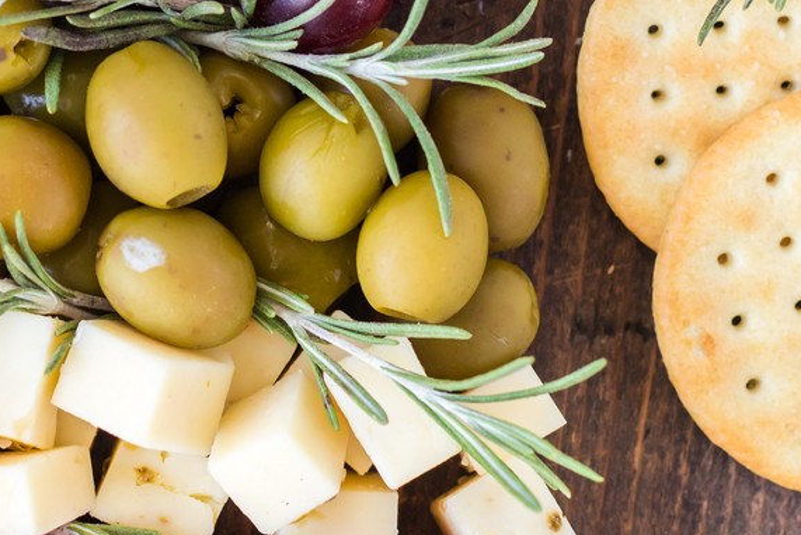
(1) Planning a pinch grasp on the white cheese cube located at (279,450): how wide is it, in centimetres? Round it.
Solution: 2cm
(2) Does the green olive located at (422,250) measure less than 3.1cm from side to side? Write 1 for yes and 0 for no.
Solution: 1
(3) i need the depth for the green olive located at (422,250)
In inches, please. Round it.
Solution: 14in
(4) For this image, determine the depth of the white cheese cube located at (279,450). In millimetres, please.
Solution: 353mm
